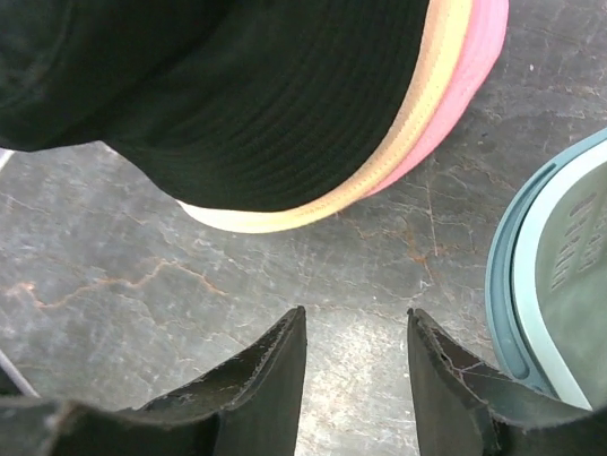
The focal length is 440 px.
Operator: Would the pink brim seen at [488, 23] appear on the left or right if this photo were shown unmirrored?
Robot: right
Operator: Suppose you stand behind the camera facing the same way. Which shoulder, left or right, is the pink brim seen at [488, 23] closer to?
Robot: right
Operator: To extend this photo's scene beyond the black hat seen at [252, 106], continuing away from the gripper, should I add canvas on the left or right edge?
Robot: left
